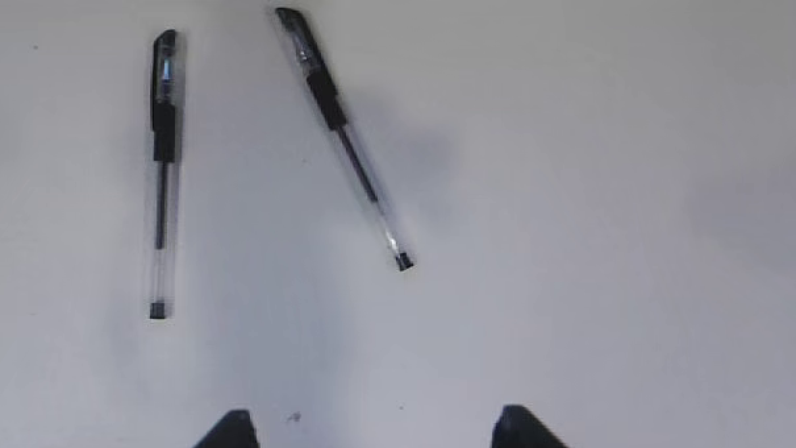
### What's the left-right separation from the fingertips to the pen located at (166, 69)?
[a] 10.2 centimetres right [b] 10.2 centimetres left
[b]

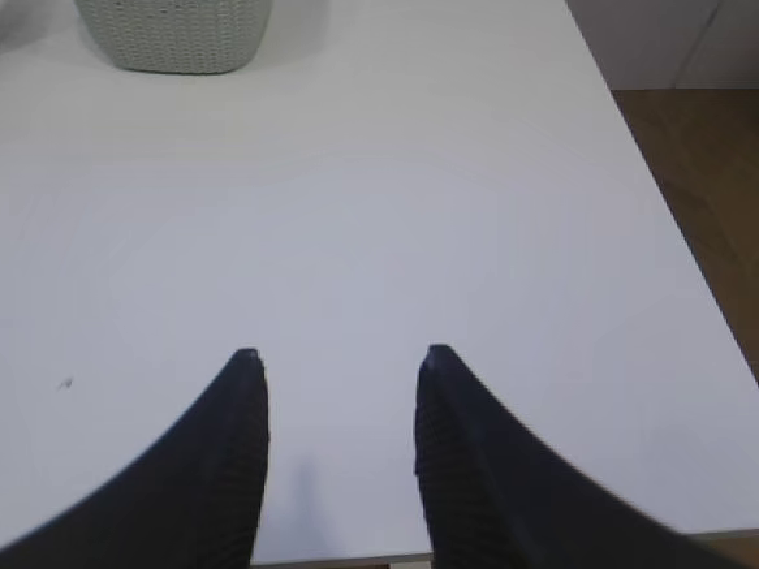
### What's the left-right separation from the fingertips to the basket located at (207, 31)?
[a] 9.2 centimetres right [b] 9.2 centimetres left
[b]

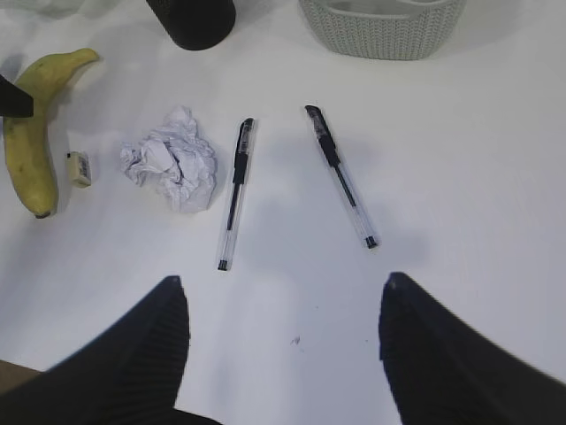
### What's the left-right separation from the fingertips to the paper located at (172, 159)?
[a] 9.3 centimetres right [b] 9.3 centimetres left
[b]

